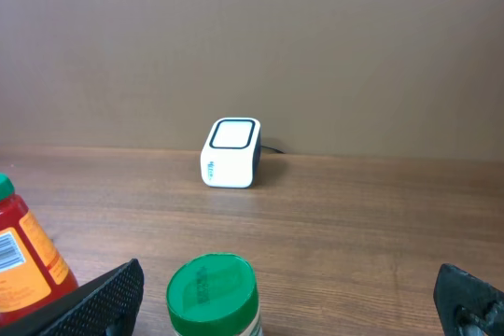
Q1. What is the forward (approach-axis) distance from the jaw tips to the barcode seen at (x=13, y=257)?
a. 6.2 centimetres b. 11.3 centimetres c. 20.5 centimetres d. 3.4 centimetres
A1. b.

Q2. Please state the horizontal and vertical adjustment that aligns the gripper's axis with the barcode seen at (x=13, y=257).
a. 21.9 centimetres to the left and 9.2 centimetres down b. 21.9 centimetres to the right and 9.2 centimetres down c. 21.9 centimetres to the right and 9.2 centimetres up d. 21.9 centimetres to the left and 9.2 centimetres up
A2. a.

